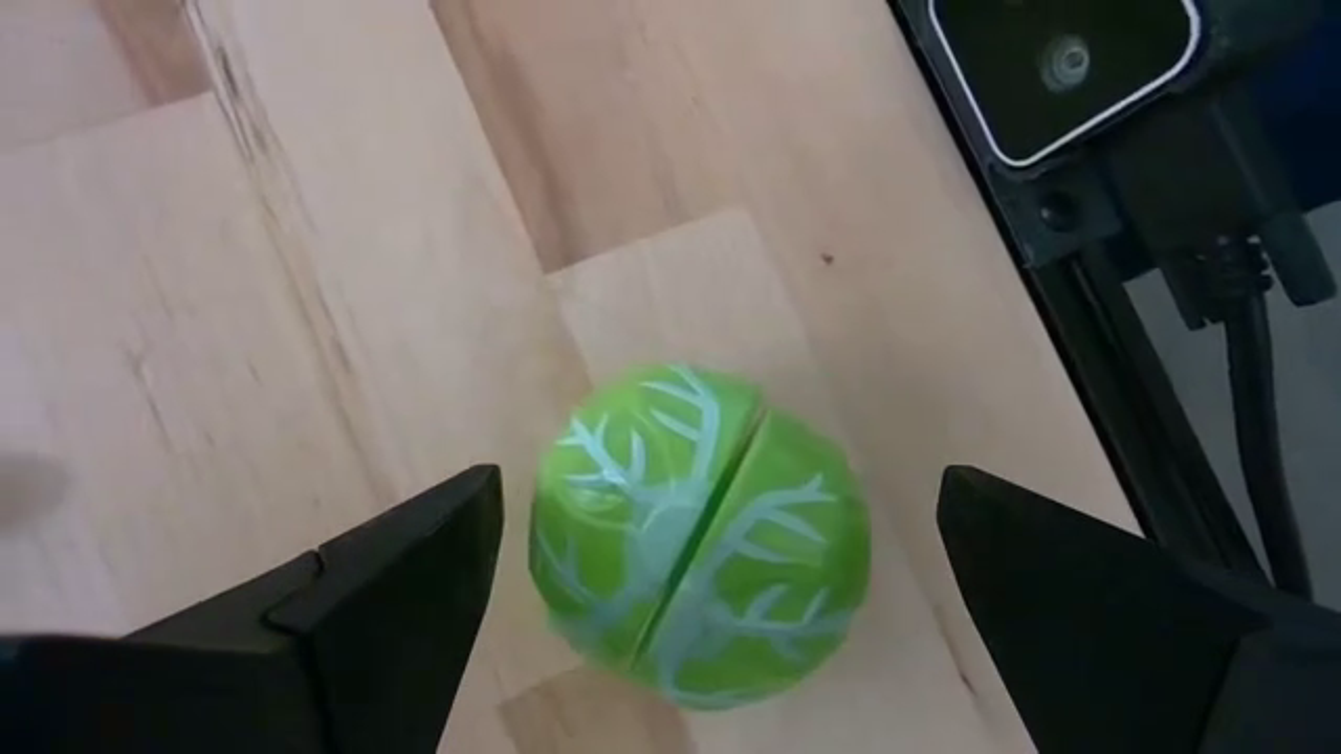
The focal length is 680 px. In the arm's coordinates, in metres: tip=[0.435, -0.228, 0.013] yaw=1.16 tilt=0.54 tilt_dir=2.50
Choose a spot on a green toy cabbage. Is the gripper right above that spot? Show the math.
Green toy cabbage: at (702, 533)
Where the gripper would land: (738, 500)
Gap right in the image ≈ -0.008 m
Gap up in the image ≈ -0.004 m
Image right, in the arm's axes = (cos(yaw), sin(yaw)) = (cos(1.16), sin(1.16)) = (0.399, 0.917)
Image up, in the arm's axes = (-sin(yaw), cos(yaw)) = (-0.917, 0.399)
Move = gap right * image right + gap up * image up = -0.008 * (0.399, 0.917) + (-0.004) * (-0.917, 0.399) = (0.000, -0.009) m
Target = tip + move = (0.435, -0.228) + (0.000, -0.009) = (0.435, -0.237) m
Length of the move = sqrt(0.000^2 + (-0.009)^2) = 0.009 m
Lined up (within 0.02 m)? 0.009 < 0.02, so yes
